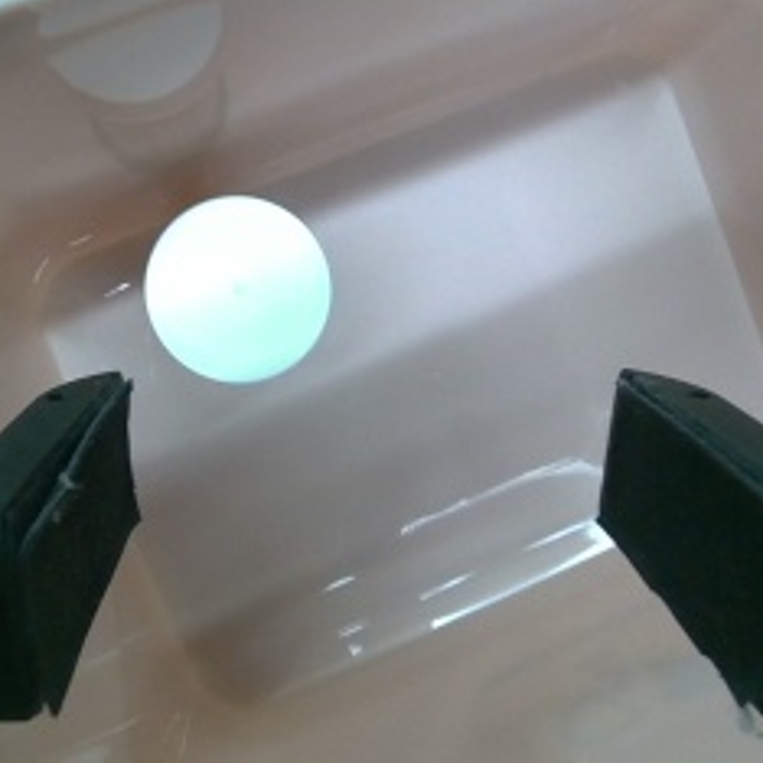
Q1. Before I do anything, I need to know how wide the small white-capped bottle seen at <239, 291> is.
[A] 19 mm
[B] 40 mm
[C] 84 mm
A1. B

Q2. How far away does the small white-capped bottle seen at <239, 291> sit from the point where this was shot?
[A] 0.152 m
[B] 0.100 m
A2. A

